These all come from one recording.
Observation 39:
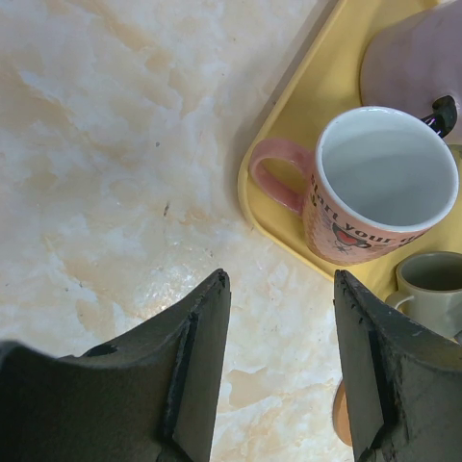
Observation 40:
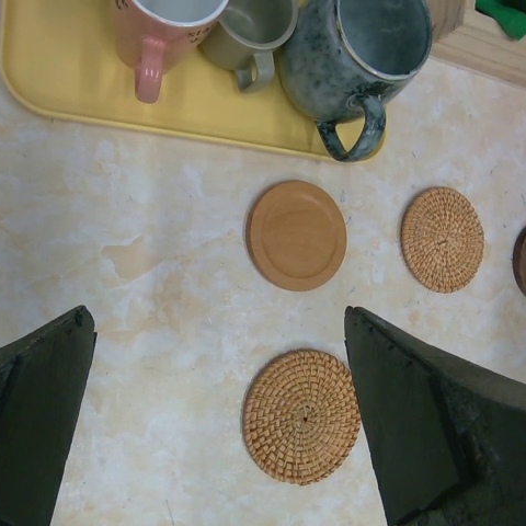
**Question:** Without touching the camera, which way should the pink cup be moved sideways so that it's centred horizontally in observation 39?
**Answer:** left

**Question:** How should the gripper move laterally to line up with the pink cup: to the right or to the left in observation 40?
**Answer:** left

